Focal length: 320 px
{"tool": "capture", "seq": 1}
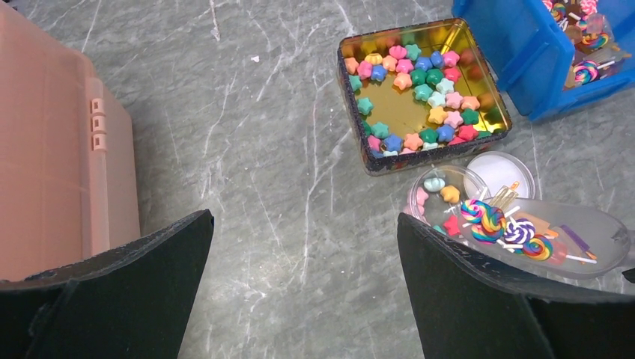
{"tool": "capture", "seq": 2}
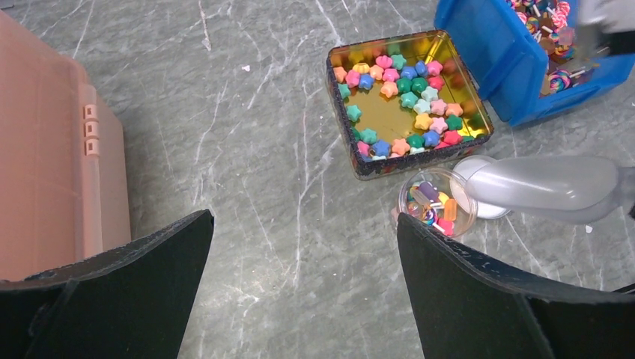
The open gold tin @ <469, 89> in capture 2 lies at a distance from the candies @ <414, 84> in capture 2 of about 2.9 inches.
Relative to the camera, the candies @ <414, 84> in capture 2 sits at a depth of 17.7 inches.
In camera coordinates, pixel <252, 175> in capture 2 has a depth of 16.4 inches.
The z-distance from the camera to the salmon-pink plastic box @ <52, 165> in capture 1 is 10.2 inches.
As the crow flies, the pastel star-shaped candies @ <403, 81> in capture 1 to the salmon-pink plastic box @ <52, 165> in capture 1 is 15.3 inches.
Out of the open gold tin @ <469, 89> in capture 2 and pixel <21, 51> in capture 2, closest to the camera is pixel <21, 51> in capture 2.
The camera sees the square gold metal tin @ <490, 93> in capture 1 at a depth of 15.5 inches.
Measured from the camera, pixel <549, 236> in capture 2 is 15.6 inches away.
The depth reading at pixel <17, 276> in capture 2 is 8.3 inches.
